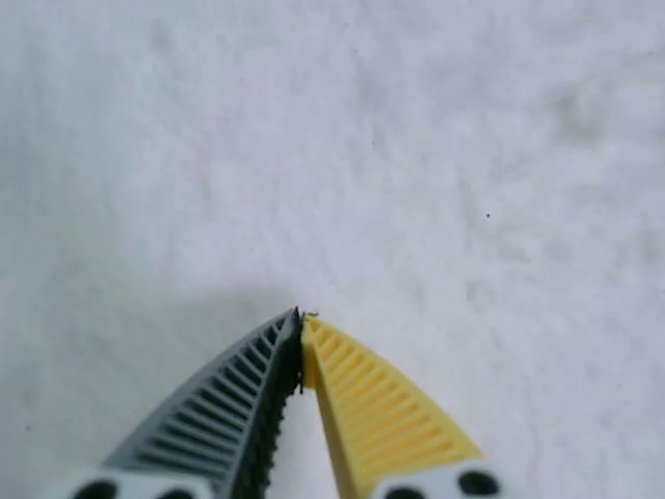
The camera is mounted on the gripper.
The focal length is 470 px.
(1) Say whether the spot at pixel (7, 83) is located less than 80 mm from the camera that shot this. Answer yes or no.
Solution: no
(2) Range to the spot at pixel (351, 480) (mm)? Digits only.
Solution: 81
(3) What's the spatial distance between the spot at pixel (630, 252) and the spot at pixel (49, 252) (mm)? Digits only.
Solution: 180
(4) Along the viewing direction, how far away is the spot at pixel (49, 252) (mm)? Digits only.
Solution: 149
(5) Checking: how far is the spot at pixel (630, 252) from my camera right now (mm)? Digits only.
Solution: 142
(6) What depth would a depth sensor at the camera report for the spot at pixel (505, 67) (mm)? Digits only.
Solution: 152
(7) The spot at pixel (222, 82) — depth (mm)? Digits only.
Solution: 155
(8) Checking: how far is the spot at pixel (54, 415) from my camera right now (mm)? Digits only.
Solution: 141
